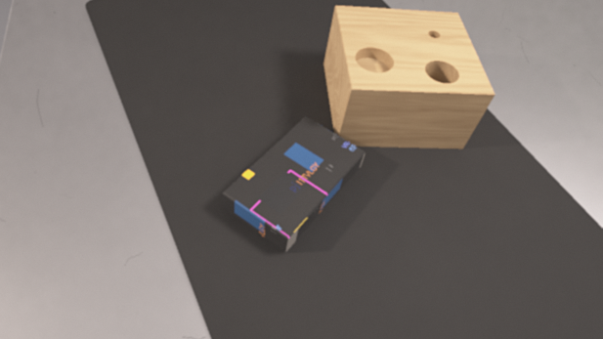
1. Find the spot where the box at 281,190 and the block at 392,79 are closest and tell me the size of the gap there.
0.5cm
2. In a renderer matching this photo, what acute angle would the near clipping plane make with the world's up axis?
51 degrees
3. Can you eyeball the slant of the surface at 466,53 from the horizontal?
0 degrees
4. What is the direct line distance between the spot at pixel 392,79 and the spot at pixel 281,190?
9.0cm
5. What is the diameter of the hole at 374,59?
2.3cm
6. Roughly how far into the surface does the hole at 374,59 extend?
0.8cm
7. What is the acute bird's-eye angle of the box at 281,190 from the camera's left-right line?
54 degrees
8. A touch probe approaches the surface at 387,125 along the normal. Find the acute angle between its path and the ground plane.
0 degrees
